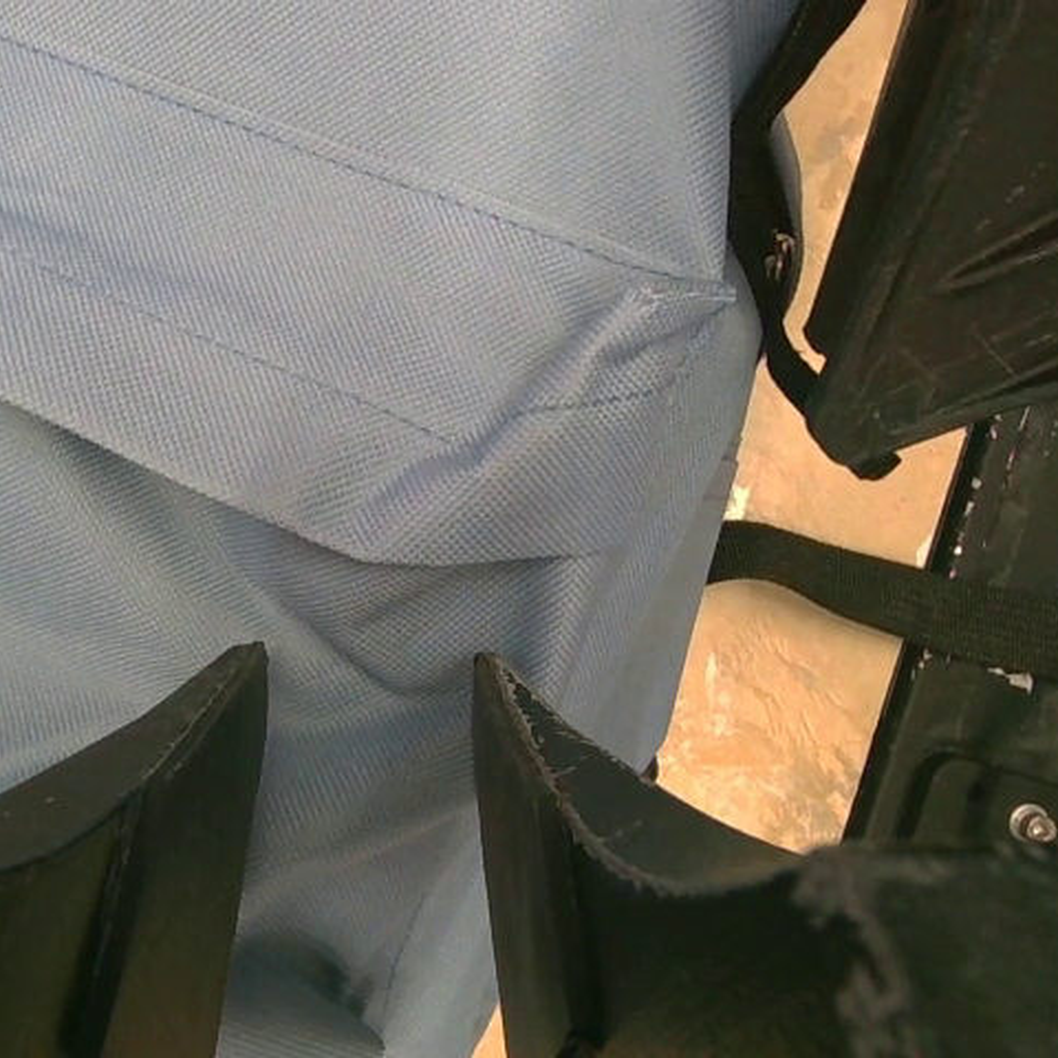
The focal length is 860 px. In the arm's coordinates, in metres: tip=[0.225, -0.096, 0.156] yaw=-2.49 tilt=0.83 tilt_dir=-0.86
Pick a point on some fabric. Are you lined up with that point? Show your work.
Fabric: pixel (146, 336)
Going straight down, the gripper lands at: (371, 675)
Offset right in the picture ≈ -0.035 m
Offset up in the picture ≈ 0.056 m
Picture right, in the arm's axes = (cos(yaw), sin(yaw)) = (cos(-2.49), sin(-2.49)) = (-0.795, -0.606)
Picture up, in the arm's axes = (-sin(yaw), cos(yaw)) = (0.606, -0.795)
Move = offset right × picture right + offset up × picture up = -0.035 × (-0.795, -0.606) + 0.056 × (0.606, -0.795) = (0.062, -0.023) m
New position = tip + move = (0.225, -0.096) + (0.062, -0.023) = (0.287, -0.119) m
Distance to move = √(0.062² + (-0.023)²) = 0.066 m
Lined up (within 0.02 m)? 0.066 ≥ 0.02, so no
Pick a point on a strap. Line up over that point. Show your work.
Strap: pixel (1003, 629)
Going straight down, the gripper lands at: (371, 675)
Offset right in the picture ≈ 0.200 m
Offset up in the picture ≈ -0.007 m (measured in the arm's xy plane; from this camera angle, the point appears above the landing spot)
Picture right, in the arm's axes = (cos(yaw), sin(yaw)) = (cos(-2.49), sin(-2.49)) = (-0.795, -0.606)
Picture up, in the arm's axes = (-sin(yaw), cos(yaw)) = (0.606, -0.795)
Move = offset right × picture right + offset up × picture up = 0.200 × (-0.795, -0.606) + (-0.007) × (0.606, -0.795) = (-0.163, -0.116) m
New position = tip + move = (0.225, -0.096) + (-0.163, -0.116) = (0.062, -0.212) m
Distance to move = √((-0.163)² + (-0.116)²) = 0.200 m
Lined up to begin with (within 0.02 m)? 0.200 ≥ 0.02, so no
